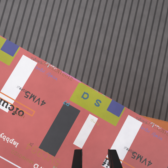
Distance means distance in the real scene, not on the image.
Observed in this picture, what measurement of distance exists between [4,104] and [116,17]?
2.788 feet

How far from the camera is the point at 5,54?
11.97 inches

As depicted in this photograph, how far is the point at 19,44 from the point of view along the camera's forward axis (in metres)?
0.93

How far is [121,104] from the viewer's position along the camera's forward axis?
94.3cm

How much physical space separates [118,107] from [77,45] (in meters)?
0.69

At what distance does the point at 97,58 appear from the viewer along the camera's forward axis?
3.120 feet

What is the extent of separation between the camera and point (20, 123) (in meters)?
0.30

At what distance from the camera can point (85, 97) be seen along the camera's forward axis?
1.012 ft

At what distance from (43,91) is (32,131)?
0.07 meters

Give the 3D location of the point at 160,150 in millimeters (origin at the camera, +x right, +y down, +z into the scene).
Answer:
(134, 116, 311)

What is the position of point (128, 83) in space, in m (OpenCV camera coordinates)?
(0.238, -0.001, 0.953)

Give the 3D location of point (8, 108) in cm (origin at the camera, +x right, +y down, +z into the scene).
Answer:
(-12.8, 4.1, 29.8)

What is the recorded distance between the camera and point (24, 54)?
0.31 metres

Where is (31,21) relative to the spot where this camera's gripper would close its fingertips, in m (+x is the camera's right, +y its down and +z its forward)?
(-0.288, -0.392, 0.782)

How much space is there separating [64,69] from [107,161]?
681 mm

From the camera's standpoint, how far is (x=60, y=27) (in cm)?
94.9

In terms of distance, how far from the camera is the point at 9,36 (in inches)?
36.46

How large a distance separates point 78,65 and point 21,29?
0.36 meters

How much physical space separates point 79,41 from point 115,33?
0.665 feet
